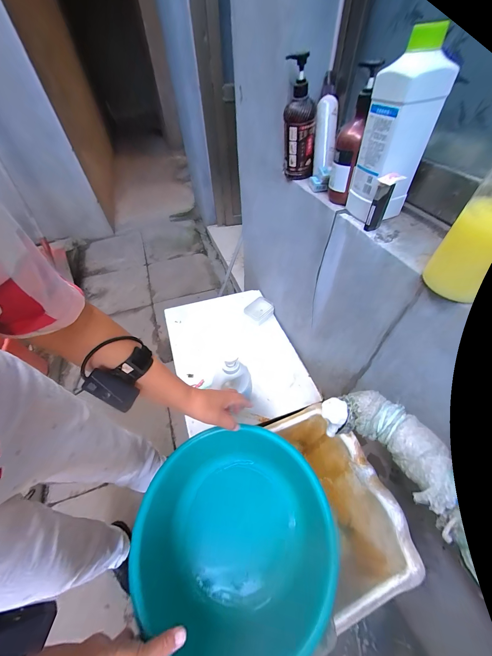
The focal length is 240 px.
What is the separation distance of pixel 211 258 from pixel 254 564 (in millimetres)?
1827

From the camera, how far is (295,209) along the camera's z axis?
711 millimetres

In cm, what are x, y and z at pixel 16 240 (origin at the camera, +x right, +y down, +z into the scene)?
(-20.7, -7.9, 21.3)

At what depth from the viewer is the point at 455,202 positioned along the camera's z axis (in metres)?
0.395

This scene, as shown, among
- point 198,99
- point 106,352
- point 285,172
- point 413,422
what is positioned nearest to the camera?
point 106,352

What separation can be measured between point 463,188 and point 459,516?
0.484m

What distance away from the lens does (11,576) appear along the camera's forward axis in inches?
15.53

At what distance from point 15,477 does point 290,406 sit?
0.650 meters

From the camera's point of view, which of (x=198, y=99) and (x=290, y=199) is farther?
(x=198, y=99)

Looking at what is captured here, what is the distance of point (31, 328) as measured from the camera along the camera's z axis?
0.257 meters

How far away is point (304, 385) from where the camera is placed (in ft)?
2.711

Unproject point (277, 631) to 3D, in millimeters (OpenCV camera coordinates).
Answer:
(55, 533, 415)

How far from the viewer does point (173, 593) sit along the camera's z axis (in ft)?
1.517

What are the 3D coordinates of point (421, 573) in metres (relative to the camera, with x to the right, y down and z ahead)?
(0.359, 0.502, 0.485)

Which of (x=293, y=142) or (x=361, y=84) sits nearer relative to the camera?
(x=361, y=84)

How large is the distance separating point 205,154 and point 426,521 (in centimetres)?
207.4

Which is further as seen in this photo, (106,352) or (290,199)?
(290,199)

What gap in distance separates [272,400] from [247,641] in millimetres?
497

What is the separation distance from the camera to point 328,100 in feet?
1.772

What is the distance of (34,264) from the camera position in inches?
9.11

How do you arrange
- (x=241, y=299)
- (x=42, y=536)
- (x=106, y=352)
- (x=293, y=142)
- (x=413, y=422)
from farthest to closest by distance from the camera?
(x=241, y=299), (x=293, y=142), (x=42, y=536), (x=413, y=422), (x=106, y=352)

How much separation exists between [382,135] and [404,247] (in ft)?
0.600

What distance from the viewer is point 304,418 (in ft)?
2.322
